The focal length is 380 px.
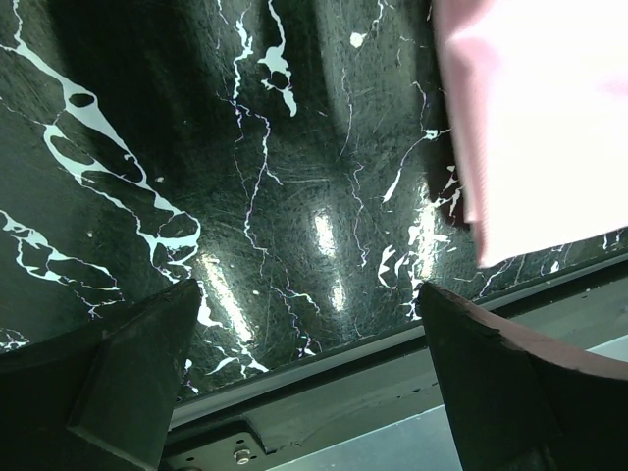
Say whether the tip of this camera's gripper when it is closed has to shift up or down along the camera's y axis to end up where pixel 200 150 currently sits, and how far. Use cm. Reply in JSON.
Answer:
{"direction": "up", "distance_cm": 5.4}

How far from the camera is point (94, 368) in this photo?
0.072 m

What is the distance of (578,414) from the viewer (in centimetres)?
6.9

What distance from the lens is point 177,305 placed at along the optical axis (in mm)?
120

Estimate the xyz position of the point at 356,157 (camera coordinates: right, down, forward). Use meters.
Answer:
(0.018, -0.037, 0.172)

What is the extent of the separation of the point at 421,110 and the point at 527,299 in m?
0.218

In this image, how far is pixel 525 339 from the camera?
94 mm

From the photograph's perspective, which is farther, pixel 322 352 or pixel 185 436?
pixel 185 436

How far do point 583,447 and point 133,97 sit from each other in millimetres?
154

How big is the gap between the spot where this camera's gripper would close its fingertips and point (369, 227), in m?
0.066

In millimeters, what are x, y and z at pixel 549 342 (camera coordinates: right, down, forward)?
(57, 25, 93)

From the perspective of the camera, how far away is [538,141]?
6.32 inches

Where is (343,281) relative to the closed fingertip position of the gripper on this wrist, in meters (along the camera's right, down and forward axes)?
(0.019, 0.005, 0.075)

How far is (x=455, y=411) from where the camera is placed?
0.391 ft

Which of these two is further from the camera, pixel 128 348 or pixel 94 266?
pixel 94 266

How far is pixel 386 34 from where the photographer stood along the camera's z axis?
14.0 cm

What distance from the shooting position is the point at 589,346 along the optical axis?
0.399 meters

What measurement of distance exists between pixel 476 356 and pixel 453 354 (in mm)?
15

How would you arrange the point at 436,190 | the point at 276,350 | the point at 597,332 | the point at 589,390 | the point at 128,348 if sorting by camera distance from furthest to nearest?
the point at 597,332 → the point at 276,350 → the point at 436,190 → the point at 128,348 → the point at 589,390

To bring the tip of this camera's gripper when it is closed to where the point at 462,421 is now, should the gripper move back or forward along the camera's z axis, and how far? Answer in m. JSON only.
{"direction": "back", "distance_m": 0.035}

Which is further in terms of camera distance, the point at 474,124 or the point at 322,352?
the point at 322,352

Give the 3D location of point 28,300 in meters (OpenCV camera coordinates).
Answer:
(-0.130, 0.028, 0.171)

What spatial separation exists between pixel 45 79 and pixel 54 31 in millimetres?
15

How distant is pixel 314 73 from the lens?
0.466 ft

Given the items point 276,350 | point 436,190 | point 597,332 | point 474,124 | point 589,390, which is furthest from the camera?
point 597,332

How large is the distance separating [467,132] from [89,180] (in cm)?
15.3

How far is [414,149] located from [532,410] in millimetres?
124
